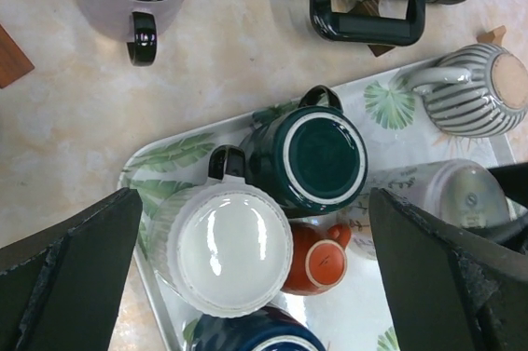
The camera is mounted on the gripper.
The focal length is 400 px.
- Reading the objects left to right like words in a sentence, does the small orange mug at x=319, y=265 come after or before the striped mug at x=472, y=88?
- before
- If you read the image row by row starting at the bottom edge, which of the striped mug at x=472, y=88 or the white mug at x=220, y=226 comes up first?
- the white mug
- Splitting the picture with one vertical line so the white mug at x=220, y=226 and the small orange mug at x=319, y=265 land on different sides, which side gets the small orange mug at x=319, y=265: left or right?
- right
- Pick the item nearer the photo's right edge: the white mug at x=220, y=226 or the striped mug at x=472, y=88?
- the striped mug
